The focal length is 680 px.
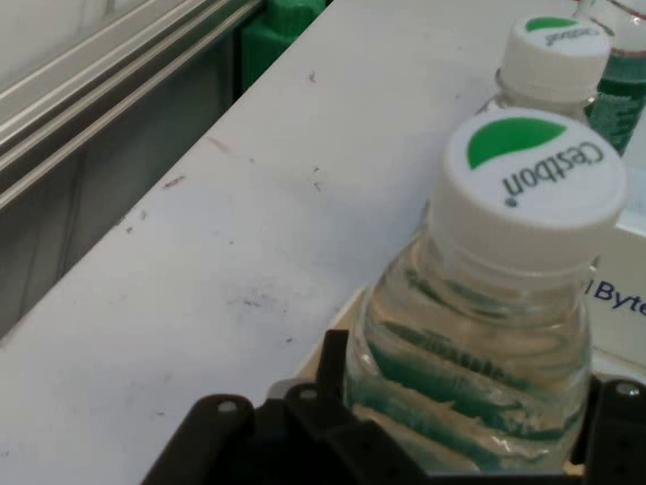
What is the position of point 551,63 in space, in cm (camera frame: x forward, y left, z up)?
(21.7, -7.1, 5.6)

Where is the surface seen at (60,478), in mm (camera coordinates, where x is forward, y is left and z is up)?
(302, 116, -105)

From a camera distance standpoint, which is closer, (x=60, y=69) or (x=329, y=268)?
(x=329, y=268)

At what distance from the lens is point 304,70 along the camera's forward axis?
596mm

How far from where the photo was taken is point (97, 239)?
81.8 centimetres

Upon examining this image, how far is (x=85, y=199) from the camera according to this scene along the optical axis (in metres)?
0.77

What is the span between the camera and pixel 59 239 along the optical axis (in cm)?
74.4

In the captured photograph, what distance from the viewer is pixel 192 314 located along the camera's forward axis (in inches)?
14.89

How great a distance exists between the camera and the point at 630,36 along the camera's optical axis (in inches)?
15.39

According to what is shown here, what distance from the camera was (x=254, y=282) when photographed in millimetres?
400

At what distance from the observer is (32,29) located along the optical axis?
2.007 feet

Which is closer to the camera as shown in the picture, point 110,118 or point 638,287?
point 638,287

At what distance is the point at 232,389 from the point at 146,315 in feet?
0.23

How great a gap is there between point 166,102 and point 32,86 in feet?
1.03

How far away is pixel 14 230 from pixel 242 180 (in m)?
0.31

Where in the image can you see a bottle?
(478, 356)

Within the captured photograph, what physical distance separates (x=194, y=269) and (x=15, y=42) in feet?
1.09

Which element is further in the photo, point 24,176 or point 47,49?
point 47,49
